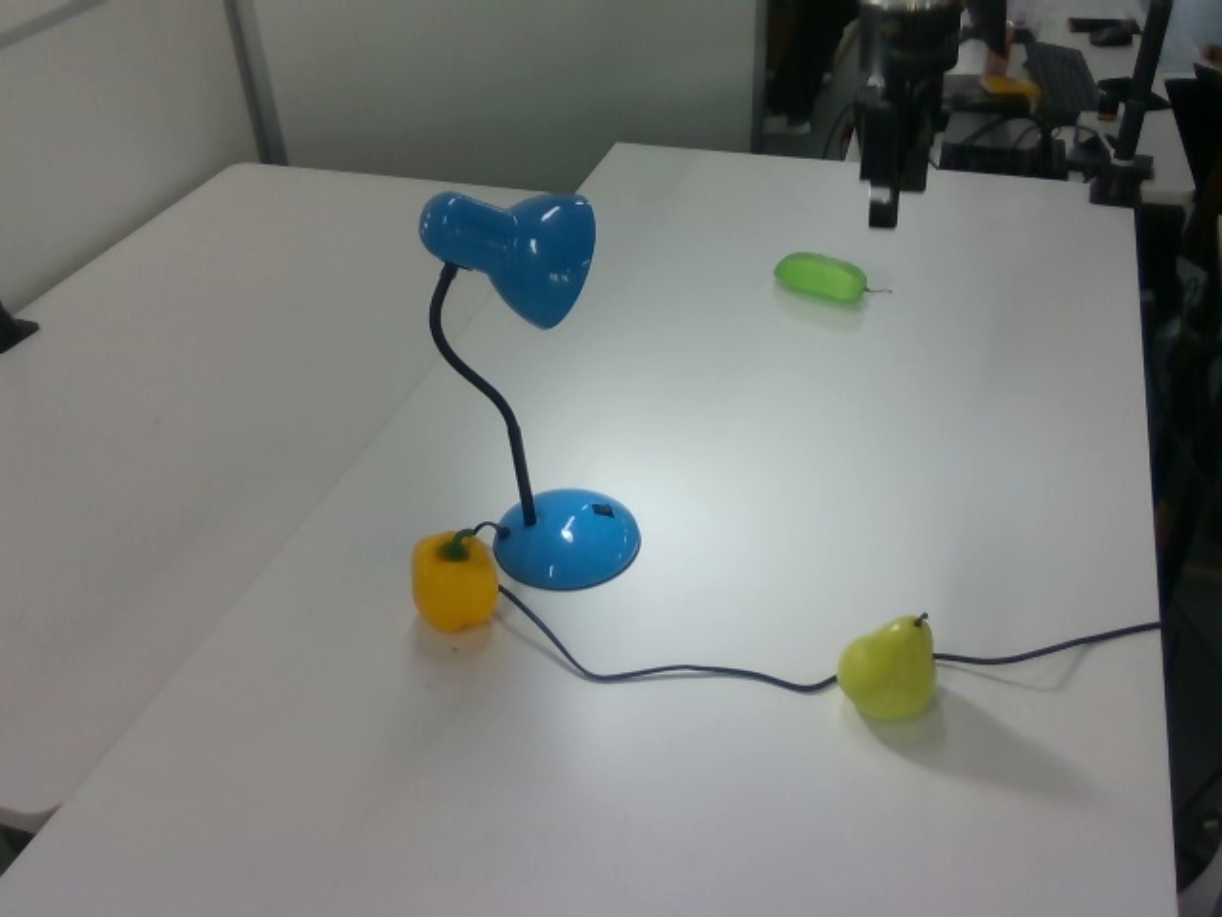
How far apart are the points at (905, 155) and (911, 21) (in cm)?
9.8
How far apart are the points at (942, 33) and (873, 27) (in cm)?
5.0
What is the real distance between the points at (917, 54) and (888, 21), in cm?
3.2
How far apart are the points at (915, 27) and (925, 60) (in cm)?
2.5
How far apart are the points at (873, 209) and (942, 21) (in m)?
0.143
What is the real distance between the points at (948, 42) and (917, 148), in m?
0.120
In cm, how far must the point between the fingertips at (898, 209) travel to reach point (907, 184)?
4.4
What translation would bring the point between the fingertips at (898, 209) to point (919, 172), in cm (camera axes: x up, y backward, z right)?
3.5, -2.1, 2.3
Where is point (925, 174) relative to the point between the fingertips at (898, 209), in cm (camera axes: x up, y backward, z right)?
3.3, -2.0, 2.8
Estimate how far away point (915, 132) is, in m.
0.899
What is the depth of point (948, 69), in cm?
88.0
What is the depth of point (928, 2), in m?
0.855
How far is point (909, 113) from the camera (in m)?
0.895
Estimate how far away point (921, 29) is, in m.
0.857
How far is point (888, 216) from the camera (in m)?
0.914
